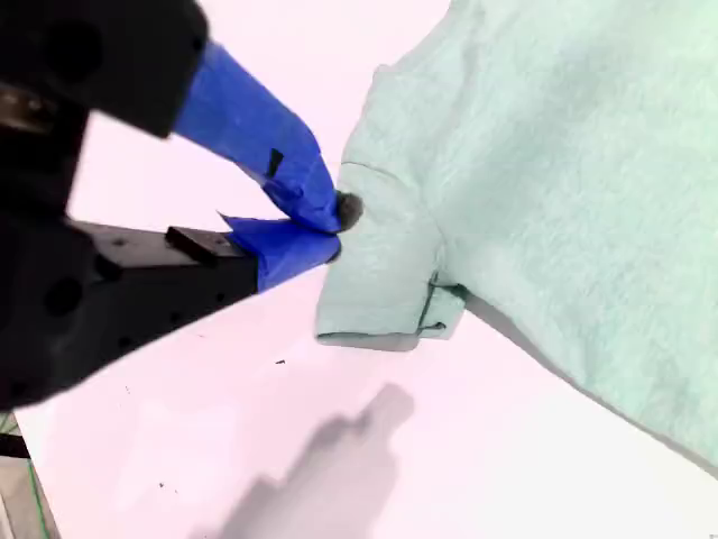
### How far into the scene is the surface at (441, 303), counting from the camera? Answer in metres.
The surface at (441, 303) sits about 0.164 m away.

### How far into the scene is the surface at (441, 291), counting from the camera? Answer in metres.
The surface at (441, 291) sits about 0.164 m away.

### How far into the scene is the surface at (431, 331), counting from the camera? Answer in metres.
The surface at (431, 331) sits about 0.165 m away.

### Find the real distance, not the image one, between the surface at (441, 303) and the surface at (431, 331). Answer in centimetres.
They're about 1.1 cm apart.

